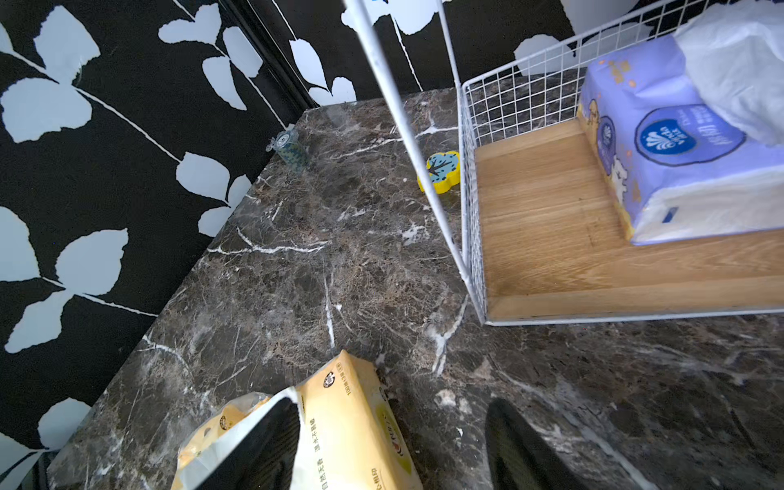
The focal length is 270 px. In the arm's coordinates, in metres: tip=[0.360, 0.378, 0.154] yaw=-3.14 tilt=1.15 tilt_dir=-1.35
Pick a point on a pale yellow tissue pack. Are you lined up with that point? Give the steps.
Pale yellow tissue pack: pixel (352, 451)
Spot straight below the gripper: (472, 440)
Gap right in the image ≈ -0.065 m
Gap up in the image ≈ -0.008 m
Image right, in the arm's axes = (cos(yaw), sin(yaw)) = (cos(-3.14), sin(-3.14)) = (-1.000, -0.002)
Image up, in the arm's axes = (-sin(yaw), cos(yaw)) = (0.002, -1.000)
Move = gap right × image right + gap up × image up = -0.065 × (-1.000, -0.002) + (-0.008) × (0.002, -1.000) = (0.065, 0.008) m
New position = tip + move = (0.360, 0.378) + (0.065, 0.008) = (0.425, 0.386) m
Length of the move = √(0.065² + 0.008²) = 0.065 m
Lined up (within 0.02 m)? 0.065 ≥ 0.02, so no
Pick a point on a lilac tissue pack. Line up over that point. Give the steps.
Lilac tissue pack: pixel (695, 181)
Spot straight below the gripper: (472, 440)
Gap right in the image ≈ 0.150 m
Gap up in the image ≈ 0.101 m
Image right, in the arm's axes = (cos(yaw), sin(yaw)) = (cos(-3.14), sin(-3.14)) = (-1.000, -0.002)
Image up, in the arm's axes = (-sin(yaw), cos(yaw)) = (0.002, -1.000)
Move = gap right × image right + gap up × image up = 0.150 × (-1.000, -0.002) + 0.101 × (0.002, -1.000) = (-0.150, -0.101) m
New position = tip + move = (0.360, 0.378) + (-0.150, -0.101) = (0.210, 0.277) m
Length of the move = √((-0.150)² + (-0.101)²) = 0.181 m
Lined up before moving (within 0.02 m)? 0.181 ≥ 0.02, so no
